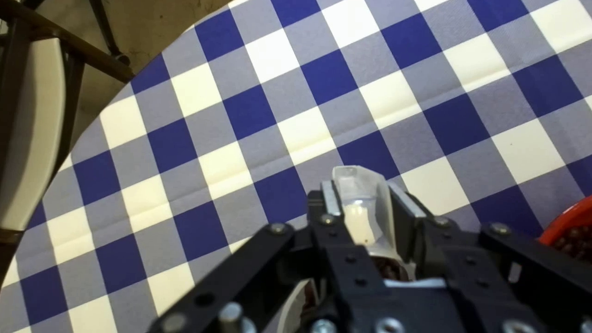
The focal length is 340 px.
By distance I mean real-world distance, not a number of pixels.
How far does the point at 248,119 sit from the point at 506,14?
24.7 centimetres

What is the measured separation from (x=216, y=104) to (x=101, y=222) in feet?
0.517

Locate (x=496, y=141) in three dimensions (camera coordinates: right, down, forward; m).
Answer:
(0.168, -0.021, 0.283)

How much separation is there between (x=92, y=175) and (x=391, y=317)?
1.119 ft

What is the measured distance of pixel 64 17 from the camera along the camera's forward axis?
1.210m

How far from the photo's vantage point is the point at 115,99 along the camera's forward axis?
34.3 centimetres

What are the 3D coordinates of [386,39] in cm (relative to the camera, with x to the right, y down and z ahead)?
(8.3, -11.7, 31.1)

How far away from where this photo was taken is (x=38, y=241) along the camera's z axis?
1.086 feet

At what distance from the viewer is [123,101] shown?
1.120 feet

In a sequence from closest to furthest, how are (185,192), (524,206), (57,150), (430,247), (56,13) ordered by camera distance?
(430,247)
(524,206)
(185,192)
(57,150)
(56,13)

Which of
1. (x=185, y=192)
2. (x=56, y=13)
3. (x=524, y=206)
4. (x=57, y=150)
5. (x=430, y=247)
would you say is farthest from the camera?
(x=56, y=13)

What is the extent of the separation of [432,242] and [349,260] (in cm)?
3.1

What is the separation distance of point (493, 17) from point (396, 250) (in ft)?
0.861

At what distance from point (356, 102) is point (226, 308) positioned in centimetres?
24.9

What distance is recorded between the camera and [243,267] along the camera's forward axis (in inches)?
3.98

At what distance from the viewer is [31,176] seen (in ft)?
2.188

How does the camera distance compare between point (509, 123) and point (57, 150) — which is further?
point (57, 150)

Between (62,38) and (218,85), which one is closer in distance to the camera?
(218,85)

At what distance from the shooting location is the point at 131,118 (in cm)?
33.7

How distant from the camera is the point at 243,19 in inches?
13.25

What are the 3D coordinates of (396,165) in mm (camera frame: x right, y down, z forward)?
(86, -1, 292)

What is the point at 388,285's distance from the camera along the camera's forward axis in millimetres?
96

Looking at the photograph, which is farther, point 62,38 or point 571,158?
point 62,38
